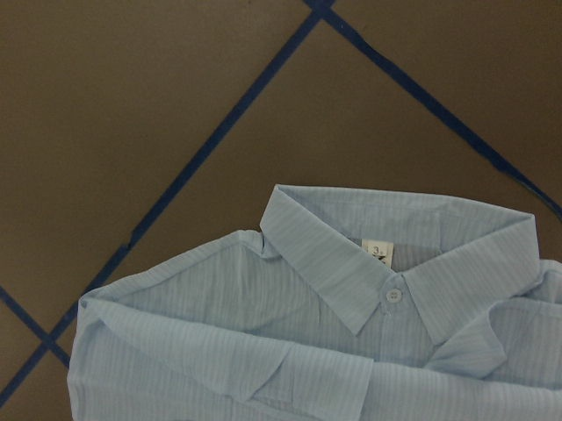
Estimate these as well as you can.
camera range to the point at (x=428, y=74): 32.5 cm.
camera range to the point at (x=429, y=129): 32.7 cm.
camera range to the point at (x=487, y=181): 32.2 cm.
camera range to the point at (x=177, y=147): 35.8 cm.
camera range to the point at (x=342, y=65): 33.5 cm.
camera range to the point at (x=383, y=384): 33.6 cm.
